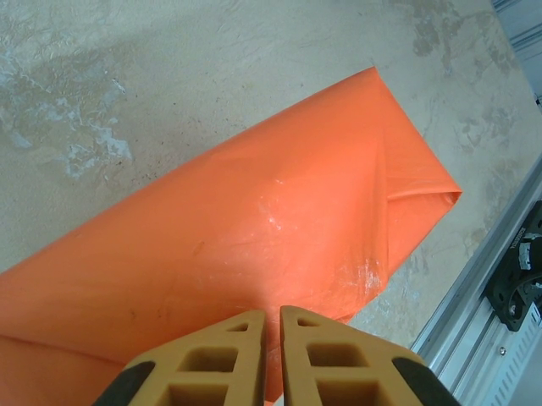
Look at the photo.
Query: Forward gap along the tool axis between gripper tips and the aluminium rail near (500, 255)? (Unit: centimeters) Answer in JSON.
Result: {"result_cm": 27.9}
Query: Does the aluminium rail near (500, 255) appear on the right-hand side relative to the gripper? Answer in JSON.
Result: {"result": true}
